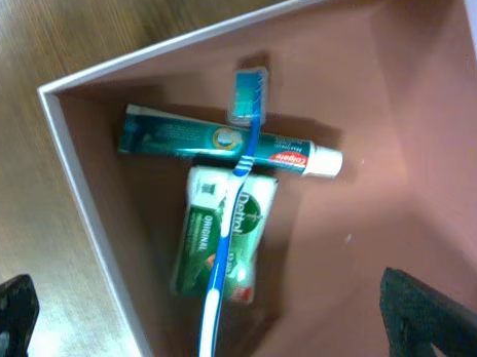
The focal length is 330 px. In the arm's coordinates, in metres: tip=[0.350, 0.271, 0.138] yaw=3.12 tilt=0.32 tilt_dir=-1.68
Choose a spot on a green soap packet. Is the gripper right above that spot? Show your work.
Green soap packet: pixel (207, 177)
Where the gripper would land: (192, 205)
Offset right in the image ≈ 0.010 m
Offset up in the image ≈ 0.017 m
Image right, in the arm's axes = (cos(yaw), sin(yaw)) = (cos(3.12), sin(3.12)) = (-1.000, 0.022)
Image up, in the arm's axes = (-sin(yaw), cos(yaw)) = (-0.022, -1.000)
Move = offset right * image right + offset up * image up = 0.010 * (-1.000, 0.022) + 0.017 * (-0.022, -1.000) = (-0.010, -0.017) m
New position = tip + move = (0.350, 0.271) + (-0.010, -0.017) = (0.340, 0.254) m
Distance to move = sqrt((-0.010)^2 + (-0.017)^2) = 0.01972 m
Lined up (within 0.02 m)? 0.01972 < 0.02, so yes
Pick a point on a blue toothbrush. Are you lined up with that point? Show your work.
Blue toothbrush: pixel (248, 114)
Where the gripper would land: (192, 205)
Offset right in the image ≈ 0.037 m
Offset up in the image ≈ 0.058 m
Image right, in the arm's axes = (cos(yaw), sin(yaw)) = (cos(3.12), sin(3.12)) = (-1.000, 0.022)
Image up, in the arm's axes = (-sin(yaw), cos(yaw)) = (-0.022, -1.000)
Move = offset right * image right + offset up * image up = 0.037 * (-1.000, 0.022) + 0.058 * (-0.022, -1.000) = (-0.038, -0.057) m
New position = tip + move = (0.350, 0.271) + (-0.038, -0.057) = (0.312, 0.214) m
Distance to move = sqrt((-0.038)^2 + (-0.057)^2) = 0.069 m
Lined up (within 0.02 m)? 0.069 >= 0.02, so no
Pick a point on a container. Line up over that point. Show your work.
Container: pixel (392, 88)
Where the gripper would land: (192, 205)
Offset right in the image ≈ 0.134 m
Offset up in the image ≈ 0.076 m
Image right, in the arm's axes = (cos(yaw), sin(yaw)) = (cos(3.12), sin(3.12)) = (-1.000, 0.022)
Image up, in the arm's axes = (-sin(yaw), cos(yaw)) = (-0.022, -1.000)
Move = offset right * image right + offset up * image up = 0.134 * (-1.000, 0.022) + 0.076 * (-0.022, -1.000) = (-0.136, -0.073) m
New position = tip + move = (0.350, 0.271) + (-0.136, -0.073) = (0.214, 0.198) m
Distance to move = sqrt((-0.136)^2 + (-0.073)^2) = 0.154 m
Lined up before moving (within 0.02 m)? 0.154 >= 0.02, so no
